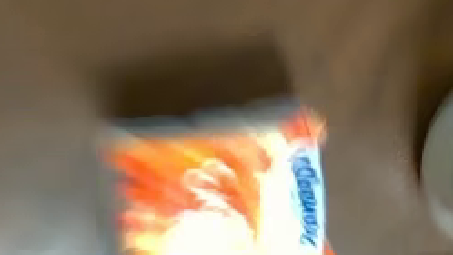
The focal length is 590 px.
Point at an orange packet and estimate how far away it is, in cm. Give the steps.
Pixel: (221, 186)
Opposite edges: (119, 211), (322, 192)
Apparent size = √((322 - 119)² + (211 - 192)²) = 204 px
Actual size ≈ 6.3 cm
Distance from the camera = focal length · actual size / apparent size = 590 · 6.3 / 204 = 18.2 cm
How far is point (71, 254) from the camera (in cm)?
21.3
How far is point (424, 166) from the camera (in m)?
0.212
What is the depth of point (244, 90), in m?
0.208
